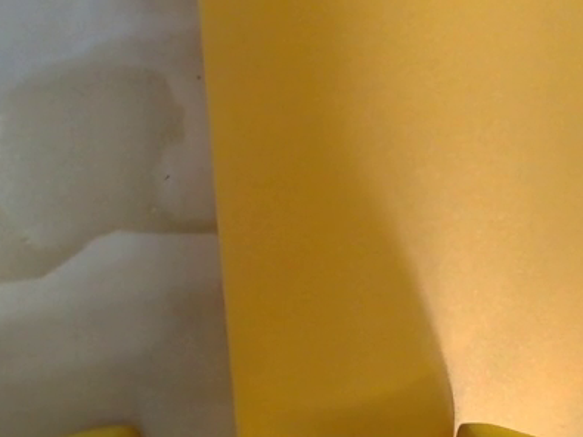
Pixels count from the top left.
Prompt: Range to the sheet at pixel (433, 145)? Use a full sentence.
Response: The z-distance from the camera to the sheet at pixel (433, 145) is 9.0 cm.

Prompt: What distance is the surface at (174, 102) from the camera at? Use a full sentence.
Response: Along the camera's viewing axis, the surface at (174, 102) is 8.2 cm out.

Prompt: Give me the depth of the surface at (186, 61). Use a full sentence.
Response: The distance between the lens and the surface at (186, 61) is 8.1 cm.

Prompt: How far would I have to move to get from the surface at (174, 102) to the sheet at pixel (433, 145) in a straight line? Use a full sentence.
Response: The estimated distance from the sheet at pixel (433, 145) to the surface at (174, 102) is 3.9 cm.

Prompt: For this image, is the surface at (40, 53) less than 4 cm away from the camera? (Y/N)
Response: N

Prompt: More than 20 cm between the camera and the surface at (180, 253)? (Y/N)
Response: N

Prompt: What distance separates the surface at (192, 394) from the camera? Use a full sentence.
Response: As far as I can tell, the surface at (192, 394) is 9.2 cm from the camera.

